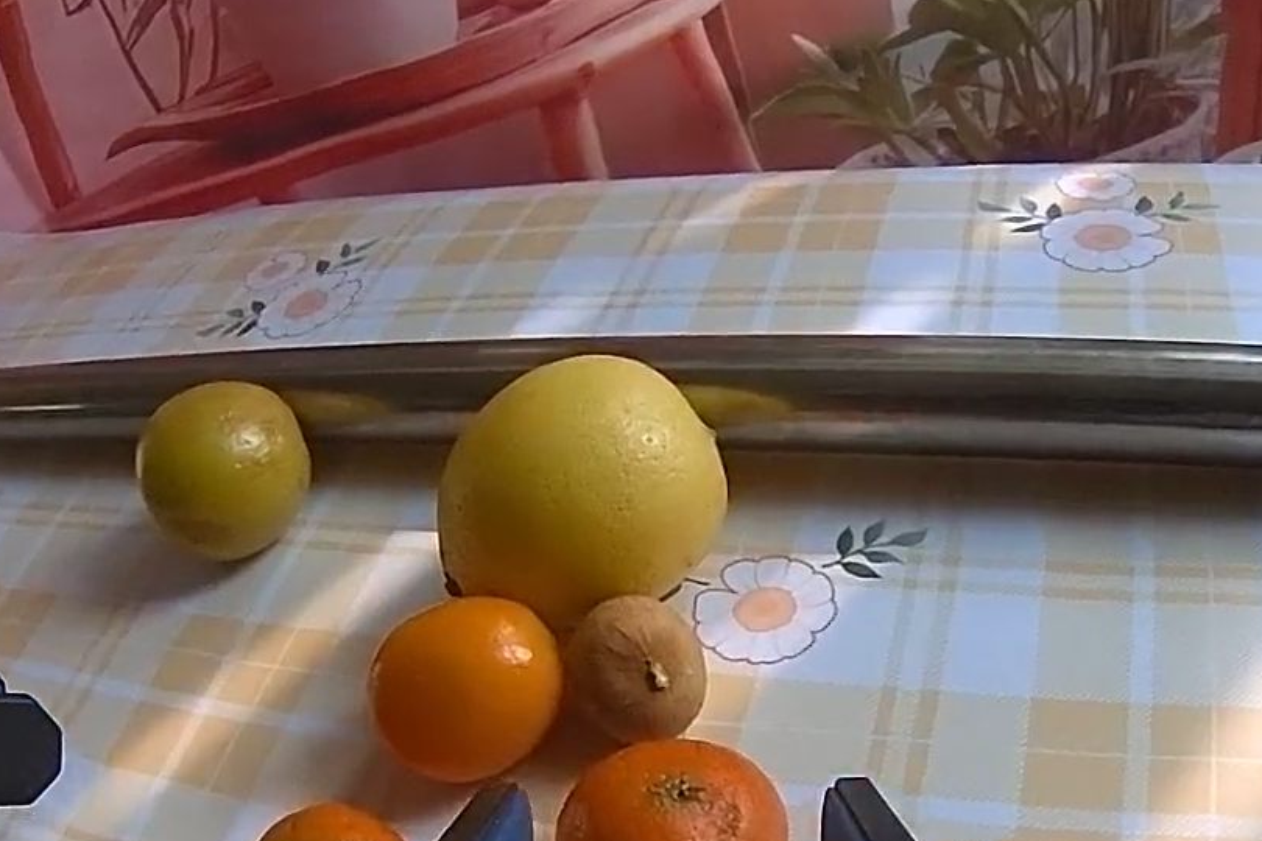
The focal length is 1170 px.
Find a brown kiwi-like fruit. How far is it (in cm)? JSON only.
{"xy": [636, 668], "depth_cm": 21.6}
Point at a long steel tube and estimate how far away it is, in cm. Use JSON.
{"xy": [885, 380], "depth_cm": 25.2}
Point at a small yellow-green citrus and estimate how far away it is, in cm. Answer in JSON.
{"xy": [223, 469], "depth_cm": 27.3}
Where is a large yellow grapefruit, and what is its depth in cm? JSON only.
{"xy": [581, 485], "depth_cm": 22.5}
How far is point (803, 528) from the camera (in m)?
0.262
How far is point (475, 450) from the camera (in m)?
0.236
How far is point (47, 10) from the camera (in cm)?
52.4
